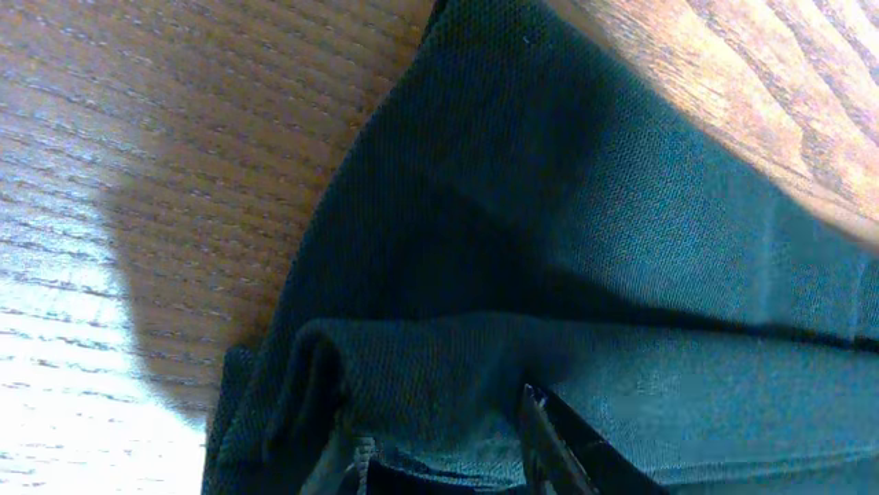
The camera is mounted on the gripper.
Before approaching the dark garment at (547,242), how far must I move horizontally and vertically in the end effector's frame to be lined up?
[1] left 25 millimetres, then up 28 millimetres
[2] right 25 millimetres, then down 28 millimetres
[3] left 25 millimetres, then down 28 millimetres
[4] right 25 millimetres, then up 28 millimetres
[4]
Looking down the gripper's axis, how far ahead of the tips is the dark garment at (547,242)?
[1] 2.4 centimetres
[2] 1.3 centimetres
[1]
